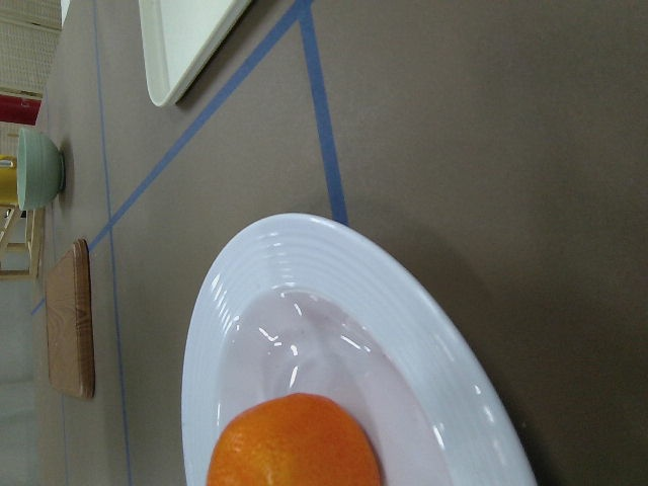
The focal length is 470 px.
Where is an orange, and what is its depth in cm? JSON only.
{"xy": [294, 446], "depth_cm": 17.1}
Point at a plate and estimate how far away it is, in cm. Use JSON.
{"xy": [304, 253], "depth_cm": 18.0}
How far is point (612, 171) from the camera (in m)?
0.126
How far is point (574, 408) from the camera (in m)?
0.135
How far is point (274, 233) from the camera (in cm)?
19.4
